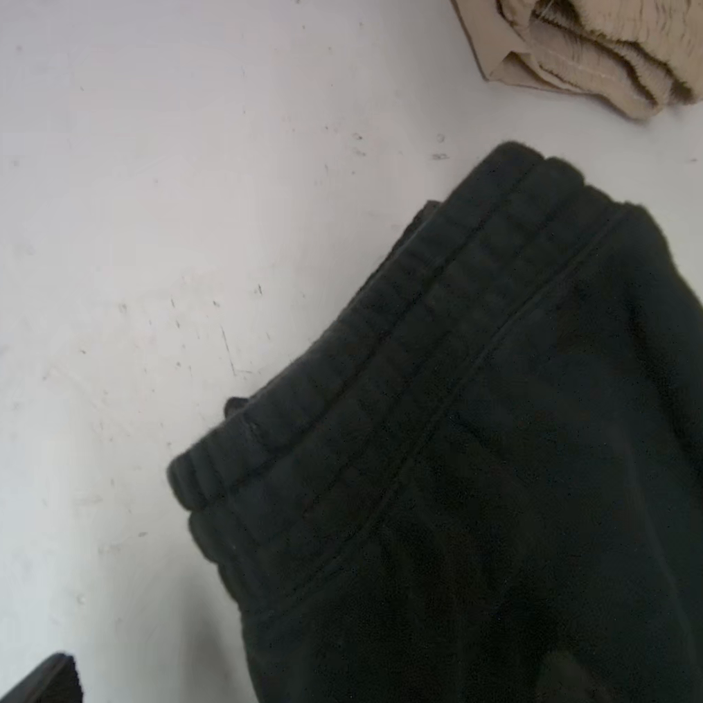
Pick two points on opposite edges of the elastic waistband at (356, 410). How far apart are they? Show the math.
Actual span ≈ 15.7 cm
Endpoints: (210, 558), (584, 183)
Span in pixels = √((584 - 210)² + (558 - 183)²) = 530 px
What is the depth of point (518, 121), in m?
0.26
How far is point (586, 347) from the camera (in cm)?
15.4
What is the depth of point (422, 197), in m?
0.22
